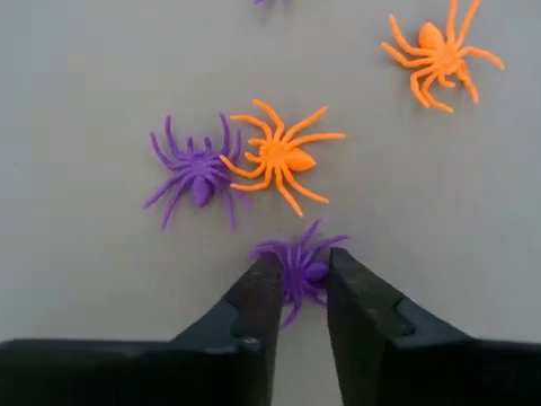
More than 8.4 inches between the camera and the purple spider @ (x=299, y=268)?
No.
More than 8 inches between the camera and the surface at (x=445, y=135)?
No.
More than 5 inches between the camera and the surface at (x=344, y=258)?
No.
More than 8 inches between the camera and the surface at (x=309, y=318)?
No.
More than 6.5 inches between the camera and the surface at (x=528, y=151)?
No.
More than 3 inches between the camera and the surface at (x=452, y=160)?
Yes.
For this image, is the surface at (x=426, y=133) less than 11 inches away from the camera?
Yes.
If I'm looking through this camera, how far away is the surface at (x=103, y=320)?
Approx. 4.0 inches.
